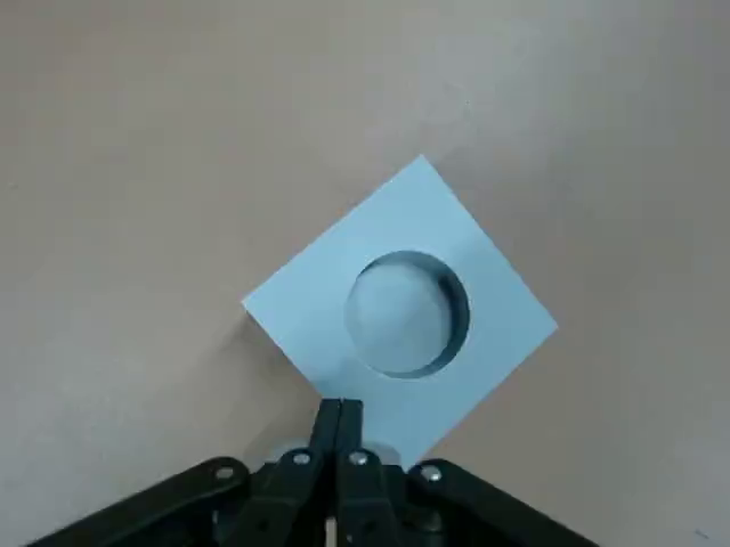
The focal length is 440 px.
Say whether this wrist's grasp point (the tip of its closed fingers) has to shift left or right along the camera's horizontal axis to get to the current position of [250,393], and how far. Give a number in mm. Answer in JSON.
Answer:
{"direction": "left", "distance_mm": 55}

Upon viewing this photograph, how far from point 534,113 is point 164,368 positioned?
0.258 meters

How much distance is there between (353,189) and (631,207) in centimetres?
17.4

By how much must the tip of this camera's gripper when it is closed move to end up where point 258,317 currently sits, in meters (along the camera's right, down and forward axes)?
(-0.031, -0.037, 0.004)

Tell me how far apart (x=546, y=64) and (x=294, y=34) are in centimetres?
15.2

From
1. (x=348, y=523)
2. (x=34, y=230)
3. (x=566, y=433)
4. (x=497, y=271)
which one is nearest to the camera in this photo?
(x=348, y=523)

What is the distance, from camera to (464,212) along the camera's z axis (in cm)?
17.4

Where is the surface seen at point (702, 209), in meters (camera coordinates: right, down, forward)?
(0.214, -0.045, 0.280)

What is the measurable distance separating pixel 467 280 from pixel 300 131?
0.443ft

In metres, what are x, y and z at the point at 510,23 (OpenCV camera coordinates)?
(0.087, -0.155, 0.265)

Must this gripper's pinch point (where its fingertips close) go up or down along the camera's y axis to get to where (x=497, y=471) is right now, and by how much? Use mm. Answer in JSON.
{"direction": "down", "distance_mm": 62}

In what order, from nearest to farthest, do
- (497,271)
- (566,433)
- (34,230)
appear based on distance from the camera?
(497,271), (34,230), (566,433)

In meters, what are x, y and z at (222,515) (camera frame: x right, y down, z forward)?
(-0.026, 0.043, 0.080)

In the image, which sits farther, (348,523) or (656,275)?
(656,275)

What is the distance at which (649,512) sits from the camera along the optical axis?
10.68 inches

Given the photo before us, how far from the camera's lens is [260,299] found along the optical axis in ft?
0.524

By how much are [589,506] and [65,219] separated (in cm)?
34.1

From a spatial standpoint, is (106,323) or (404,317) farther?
(106,323)

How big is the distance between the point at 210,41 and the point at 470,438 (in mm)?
268

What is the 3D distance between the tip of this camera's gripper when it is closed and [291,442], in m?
0.102

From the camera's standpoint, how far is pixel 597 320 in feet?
0.883

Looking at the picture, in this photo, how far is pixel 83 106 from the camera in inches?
9.15

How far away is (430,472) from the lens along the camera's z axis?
0.103 meters

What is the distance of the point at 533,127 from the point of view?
0.266 meters

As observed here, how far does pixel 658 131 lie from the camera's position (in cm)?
27.7

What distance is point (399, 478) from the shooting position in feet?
0.358

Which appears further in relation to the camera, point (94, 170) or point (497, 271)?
point (94, 170)
